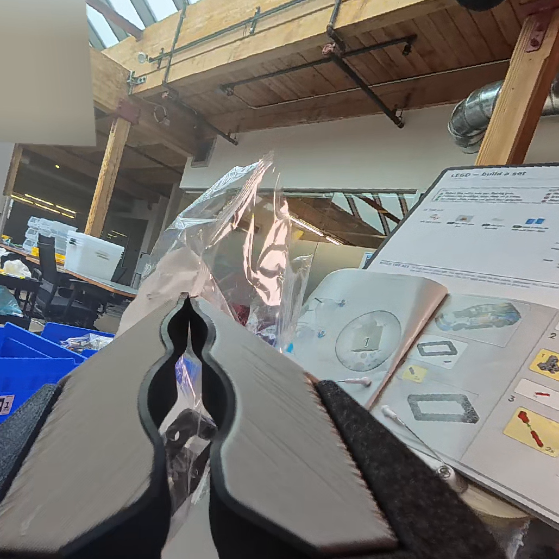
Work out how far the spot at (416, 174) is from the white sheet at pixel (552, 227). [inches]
164 in

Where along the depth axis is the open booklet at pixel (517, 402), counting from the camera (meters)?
0.44 m

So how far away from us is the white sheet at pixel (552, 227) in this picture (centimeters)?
60 cm

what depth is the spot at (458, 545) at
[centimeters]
7 cm

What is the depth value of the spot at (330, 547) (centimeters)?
6 cm

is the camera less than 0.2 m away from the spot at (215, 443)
yes

